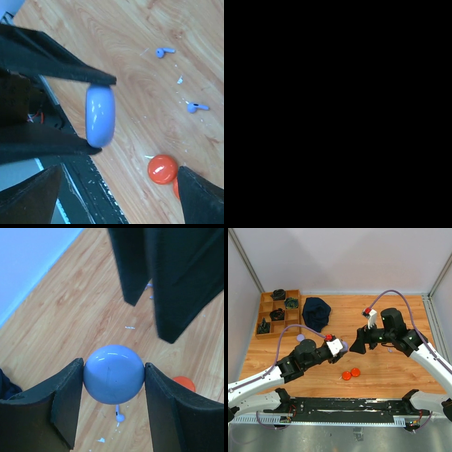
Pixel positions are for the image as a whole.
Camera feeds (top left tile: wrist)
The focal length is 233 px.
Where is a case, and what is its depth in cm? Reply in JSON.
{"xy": [100, 114], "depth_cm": 15.4}
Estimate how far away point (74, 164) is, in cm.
48.5
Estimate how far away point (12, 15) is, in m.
0.66
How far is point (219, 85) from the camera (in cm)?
36.4
